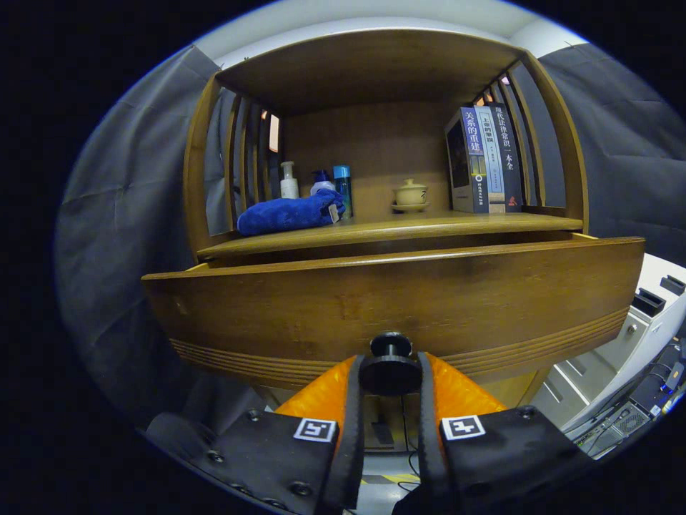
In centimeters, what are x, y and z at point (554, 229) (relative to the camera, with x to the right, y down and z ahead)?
(26.1, -4.5, 20.4)

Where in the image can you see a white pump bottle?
(289,180)

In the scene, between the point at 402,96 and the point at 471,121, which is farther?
the point at 402,96

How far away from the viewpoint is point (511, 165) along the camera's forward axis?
0.328 m

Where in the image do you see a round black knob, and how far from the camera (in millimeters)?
[390, 368], 110 millimeters

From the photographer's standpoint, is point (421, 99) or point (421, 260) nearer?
point (421, 260)

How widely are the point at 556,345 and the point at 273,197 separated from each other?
641 millimetres

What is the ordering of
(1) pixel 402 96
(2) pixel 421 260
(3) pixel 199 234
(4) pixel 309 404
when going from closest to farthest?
(4) pixel 309 404, (2) pixel 421 260, (3) pixel 199 234, (1) pixel 402 96

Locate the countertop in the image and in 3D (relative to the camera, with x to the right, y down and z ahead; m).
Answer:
[400, 227], at (0.062, -0.038, 0.250)

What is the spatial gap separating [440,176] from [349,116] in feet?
1.119

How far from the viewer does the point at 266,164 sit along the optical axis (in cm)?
53.3

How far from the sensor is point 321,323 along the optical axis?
0.503 ft

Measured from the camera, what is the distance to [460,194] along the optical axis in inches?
17.52

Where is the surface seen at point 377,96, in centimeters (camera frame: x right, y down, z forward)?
(6.3, -52.1, 50.7)

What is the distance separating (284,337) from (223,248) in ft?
0.669

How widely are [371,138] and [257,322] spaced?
2.027 ft

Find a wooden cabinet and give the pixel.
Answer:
(386,71)

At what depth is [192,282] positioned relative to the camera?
17.3 centimetres

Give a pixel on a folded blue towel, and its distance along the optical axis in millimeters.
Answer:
[289,212], 386 millimeters

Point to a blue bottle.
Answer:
[342,187]

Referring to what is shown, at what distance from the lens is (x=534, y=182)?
0.288m

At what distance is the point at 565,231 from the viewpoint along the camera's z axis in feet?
0.660

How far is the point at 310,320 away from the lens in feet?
0.507
